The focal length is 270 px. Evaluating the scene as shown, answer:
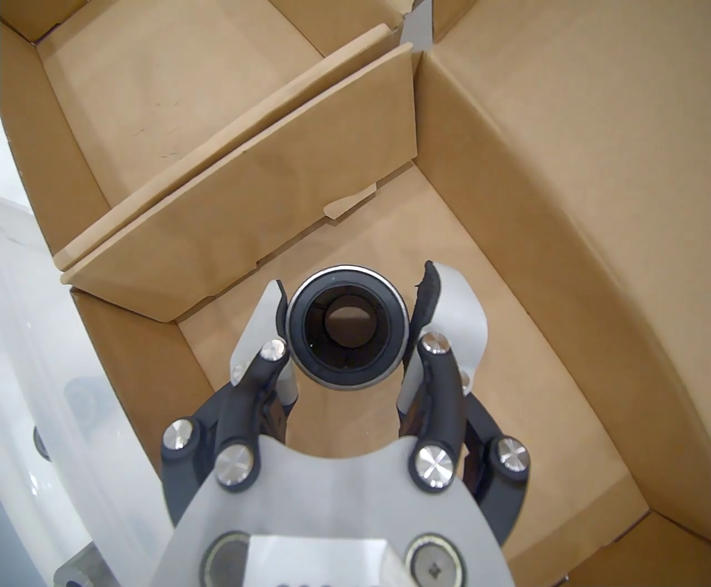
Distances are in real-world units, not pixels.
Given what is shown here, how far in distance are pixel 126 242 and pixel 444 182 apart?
17.2cm

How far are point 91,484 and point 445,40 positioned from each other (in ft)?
1.152

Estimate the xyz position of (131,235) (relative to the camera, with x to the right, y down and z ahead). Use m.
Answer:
(-0.102, -0.022, 0.121)

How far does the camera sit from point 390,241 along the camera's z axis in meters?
0.176

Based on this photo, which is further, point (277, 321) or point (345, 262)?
point (345, 262)

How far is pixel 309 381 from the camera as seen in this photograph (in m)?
0.172

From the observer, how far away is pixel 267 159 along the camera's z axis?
12.7 cm

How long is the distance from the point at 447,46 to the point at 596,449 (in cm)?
24.0

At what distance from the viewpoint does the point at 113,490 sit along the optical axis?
0.577 ft

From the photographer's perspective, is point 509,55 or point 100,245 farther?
point 100,245

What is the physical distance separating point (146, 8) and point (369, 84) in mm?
261

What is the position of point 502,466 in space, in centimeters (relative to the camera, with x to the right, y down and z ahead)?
(3.9, 4.6, 6.4)

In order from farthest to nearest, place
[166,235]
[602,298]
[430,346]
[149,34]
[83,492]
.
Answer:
1. [149,34]
2. [83,492]
3. [166,235]
4. [602,298]
5. [430,346]

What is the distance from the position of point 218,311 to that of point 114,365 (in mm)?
66

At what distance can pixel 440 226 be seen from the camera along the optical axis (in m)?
0.172

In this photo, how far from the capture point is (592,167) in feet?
0.307

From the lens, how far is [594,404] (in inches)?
5.89

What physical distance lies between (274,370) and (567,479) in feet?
0.654

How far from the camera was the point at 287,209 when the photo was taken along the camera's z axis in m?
0.155

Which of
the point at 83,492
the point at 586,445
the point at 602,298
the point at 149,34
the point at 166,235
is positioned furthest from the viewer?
the point at 149,34

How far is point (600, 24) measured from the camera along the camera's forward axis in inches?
3.12

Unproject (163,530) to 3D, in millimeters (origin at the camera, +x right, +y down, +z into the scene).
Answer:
(-130, 175, 171)
